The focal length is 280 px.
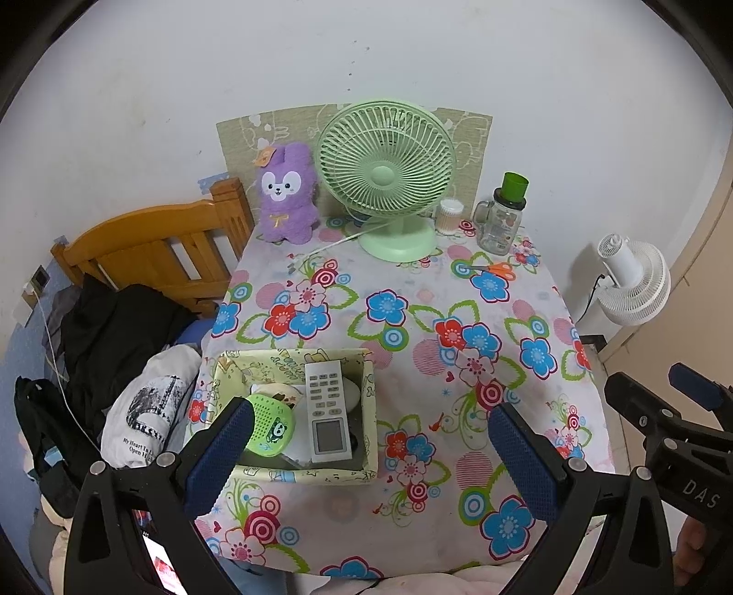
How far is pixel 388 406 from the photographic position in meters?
0.389

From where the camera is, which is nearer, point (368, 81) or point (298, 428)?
point (298, 428)

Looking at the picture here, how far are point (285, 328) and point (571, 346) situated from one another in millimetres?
535

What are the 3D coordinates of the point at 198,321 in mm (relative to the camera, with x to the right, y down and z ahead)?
(-591, 6, 846)

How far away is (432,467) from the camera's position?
0.335 m

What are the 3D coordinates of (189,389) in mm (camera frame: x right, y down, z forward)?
(-443, 172, 577)

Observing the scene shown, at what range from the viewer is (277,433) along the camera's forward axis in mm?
297

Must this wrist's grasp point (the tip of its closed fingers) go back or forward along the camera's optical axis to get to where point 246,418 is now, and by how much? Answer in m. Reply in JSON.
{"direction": "back", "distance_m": 0.032}

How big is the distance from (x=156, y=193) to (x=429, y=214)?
0.744 meters

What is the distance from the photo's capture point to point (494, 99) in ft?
1.349

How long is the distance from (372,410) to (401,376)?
130mm

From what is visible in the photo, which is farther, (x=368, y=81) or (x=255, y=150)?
(x=255, y=150)

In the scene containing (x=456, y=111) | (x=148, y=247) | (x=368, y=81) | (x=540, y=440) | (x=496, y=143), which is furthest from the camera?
(x=148, y=247)

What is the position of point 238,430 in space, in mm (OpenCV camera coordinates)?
(-49, 41, 91)

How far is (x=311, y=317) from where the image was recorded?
483 mm

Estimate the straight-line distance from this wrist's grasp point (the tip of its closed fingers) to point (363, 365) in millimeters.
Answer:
200

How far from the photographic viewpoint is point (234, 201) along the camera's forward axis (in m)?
0.558

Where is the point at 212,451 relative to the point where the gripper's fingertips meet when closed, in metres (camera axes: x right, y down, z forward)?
(-0.050, 0.007, -0.058)

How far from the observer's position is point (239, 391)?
0.355 meters

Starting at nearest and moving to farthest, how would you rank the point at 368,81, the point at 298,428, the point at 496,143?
the point at 298,428 < the point at 368,81 < the point at 496,143

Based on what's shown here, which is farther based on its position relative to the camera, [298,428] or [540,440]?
[298,428]

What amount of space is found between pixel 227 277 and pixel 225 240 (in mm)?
127

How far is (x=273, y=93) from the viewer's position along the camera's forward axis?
0.406 meters

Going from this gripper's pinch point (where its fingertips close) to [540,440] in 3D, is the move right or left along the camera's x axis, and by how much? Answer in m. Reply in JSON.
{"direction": "right", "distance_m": 0.057}

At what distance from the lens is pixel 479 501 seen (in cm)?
30.1

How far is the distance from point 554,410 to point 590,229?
656mm

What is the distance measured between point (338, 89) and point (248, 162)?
26.2 cm
